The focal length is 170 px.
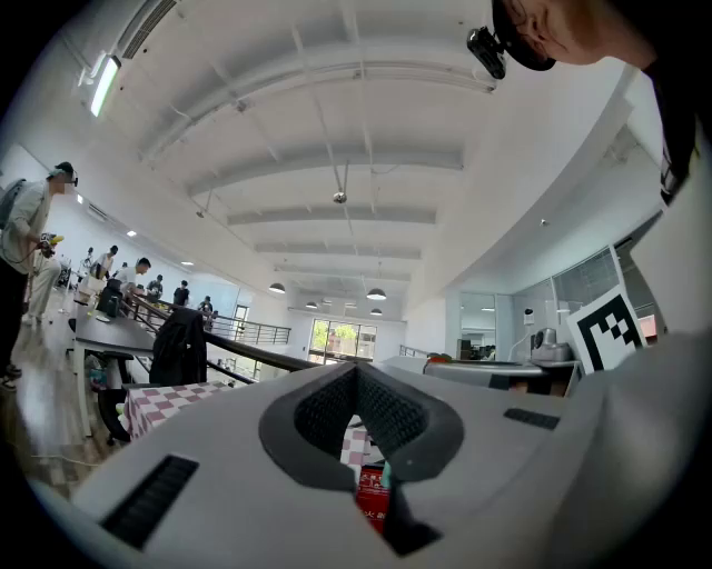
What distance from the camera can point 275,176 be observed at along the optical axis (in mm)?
2392

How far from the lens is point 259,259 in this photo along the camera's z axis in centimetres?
499.4

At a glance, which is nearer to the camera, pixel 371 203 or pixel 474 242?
pixel 474 242

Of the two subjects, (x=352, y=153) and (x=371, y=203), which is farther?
(x=371, y=203)

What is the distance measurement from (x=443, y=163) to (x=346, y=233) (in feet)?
8.45

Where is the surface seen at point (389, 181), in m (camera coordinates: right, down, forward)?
(0.599, -1.677, 2.497)

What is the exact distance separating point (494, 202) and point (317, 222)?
10.857 feet

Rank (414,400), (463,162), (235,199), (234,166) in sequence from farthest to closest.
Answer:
(235,199) → (234,166) → (463,162) → (414,400)

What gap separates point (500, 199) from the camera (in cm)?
126.7

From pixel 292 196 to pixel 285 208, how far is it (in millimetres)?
480

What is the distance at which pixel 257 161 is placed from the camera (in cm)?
224.7

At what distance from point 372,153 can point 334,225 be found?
1.89 meters

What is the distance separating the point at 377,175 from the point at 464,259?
6.081 feet

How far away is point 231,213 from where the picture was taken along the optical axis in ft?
11.86

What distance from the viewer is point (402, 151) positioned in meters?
1.95

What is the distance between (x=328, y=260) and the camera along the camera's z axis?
503.8 centimetres

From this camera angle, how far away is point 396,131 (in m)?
1.68

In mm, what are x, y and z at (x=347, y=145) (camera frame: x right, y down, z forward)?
(-85, -1944, 1970)

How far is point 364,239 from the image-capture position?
159.54 inches

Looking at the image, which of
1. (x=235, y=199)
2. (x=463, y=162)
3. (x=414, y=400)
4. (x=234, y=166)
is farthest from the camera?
(x=235, y=199)

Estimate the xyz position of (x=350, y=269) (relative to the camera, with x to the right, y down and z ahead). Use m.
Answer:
(-0.089, -0.433, 5.410)

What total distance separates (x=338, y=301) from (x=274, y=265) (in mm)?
2692

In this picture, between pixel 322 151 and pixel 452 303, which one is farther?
pixel 452 303
